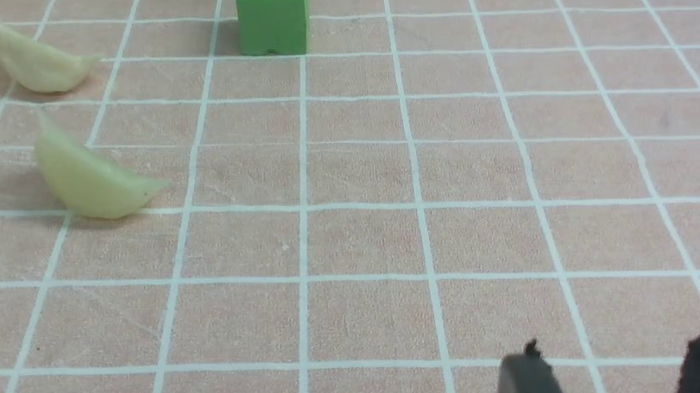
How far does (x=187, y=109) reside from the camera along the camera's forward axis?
380 mm

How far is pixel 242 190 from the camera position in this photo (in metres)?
0.335

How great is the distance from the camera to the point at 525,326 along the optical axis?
28.2 cm

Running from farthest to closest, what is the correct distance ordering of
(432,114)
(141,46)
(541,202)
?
(141,46)
(432,114)
(541,202)

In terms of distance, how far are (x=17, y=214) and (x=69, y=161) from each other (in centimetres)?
3.7

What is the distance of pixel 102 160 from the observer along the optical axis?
0.314 meters

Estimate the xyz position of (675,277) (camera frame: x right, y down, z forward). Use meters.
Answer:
(0.122, 0.030, 0.302)

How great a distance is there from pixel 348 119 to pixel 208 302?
0.420 ft

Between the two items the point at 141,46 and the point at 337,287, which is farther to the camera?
the point at 141,46

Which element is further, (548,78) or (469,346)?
(548,78)

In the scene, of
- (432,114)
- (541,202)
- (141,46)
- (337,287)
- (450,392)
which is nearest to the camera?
(450,392)

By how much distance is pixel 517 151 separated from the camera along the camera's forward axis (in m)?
0.358

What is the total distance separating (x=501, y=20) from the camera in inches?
17.65

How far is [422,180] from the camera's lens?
1.123 ft

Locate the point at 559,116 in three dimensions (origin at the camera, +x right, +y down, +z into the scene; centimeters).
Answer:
(9.9, -3.8, 37.9)

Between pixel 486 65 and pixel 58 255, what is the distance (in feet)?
0.768

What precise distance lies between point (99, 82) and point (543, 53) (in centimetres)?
23.1

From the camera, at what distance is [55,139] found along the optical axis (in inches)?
12.28

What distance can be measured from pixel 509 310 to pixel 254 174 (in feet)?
0.413

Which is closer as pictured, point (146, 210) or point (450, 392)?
point (450, 392)

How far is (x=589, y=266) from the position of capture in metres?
0.305

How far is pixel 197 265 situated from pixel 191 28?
18.7 centimetres

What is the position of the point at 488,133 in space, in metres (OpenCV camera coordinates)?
(0.064, -0.029, 0.368)
